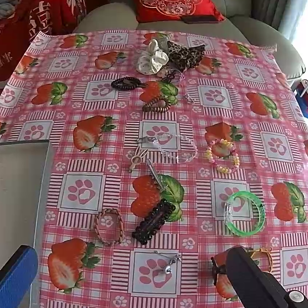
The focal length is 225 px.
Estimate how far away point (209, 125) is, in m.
0.42
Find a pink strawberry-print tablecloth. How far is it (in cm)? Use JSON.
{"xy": [201, 298], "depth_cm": 29.0}
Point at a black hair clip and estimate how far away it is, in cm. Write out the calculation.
Pixel: (154, 222)
Opposite edges: (137, 240), (169, 202)
Apparent size = √((169 - 137)² + (240 - 202)²) = 50 px
Real size ≈ 7.8 cm
Distance from the camera = focal length · real size / apparent size = 225 · 7.8 / 50 = 35.1 cm
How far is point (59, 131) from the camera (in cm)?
42.7
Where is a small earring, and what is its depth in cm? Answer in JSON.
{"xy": [167, 268], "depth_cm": 30.5}
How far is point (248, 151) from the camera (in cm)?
39.0
